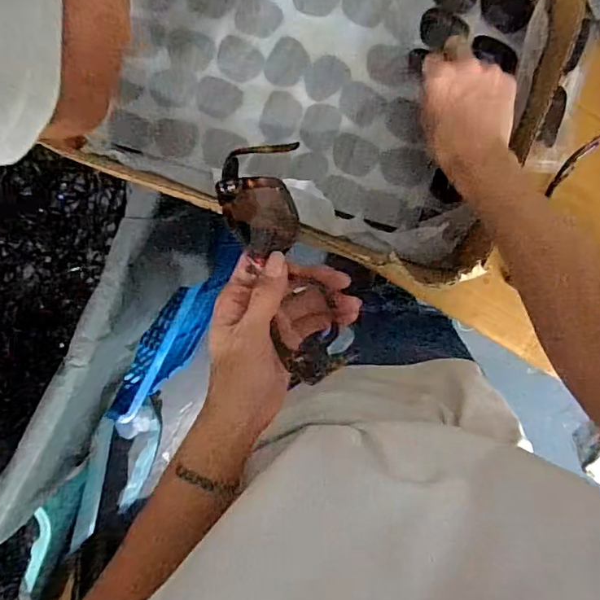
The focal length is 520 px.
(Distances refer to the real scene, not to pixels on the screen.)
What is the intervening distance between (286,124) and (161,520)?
0.39 m

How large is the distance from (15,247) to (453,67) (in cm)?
83.3

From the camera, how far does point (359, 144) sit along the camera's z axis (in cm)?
54.2

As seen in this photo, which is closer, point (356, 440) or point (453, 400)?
point (356, 440)

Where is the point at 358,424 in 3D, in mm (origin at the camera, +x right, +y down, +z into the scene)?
(46, 93, 394)

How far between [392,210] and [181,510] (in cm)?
35.2

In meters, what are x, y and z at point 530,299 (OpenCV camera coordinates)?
(0.181, -0.001, 0.394)

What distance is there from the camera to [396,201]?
1.803 feet

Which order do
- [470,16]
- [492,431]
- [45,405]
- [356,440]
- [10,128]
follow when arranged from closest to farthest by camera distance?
[10,128] → [356,440] → [492,431] → [470,16] → [45,405]

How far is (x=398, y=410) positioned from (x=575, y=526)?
0.17m

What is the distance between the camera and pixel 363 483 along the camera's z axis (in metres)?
0.33

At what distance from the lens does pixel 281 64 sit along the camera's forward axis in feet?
1.77

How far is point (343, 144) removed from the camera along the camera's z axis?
21.36 inches

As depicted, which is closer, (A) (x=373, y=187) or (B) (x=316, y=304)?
(B) (x=316, y=304)

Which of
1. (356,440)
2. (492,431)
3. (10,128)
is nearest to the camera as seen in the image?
(10,128)

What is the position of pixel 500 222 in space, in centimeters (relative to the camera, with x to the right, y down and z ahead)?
(16.4, -6.4, 41.0)

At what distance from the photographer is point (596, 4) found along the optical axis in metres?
0.51

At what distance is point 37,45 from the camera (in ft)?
1.05

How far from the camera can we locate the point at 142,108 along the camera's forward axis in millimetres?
547

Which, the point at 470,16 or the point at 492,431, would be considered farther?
the point at 470,16

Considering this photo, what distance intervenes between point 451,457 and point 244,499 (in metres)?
0.14

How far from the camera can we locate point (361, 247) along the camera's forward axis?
1.794 ft

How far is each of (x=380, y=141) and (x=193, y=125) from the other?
0.20 meters
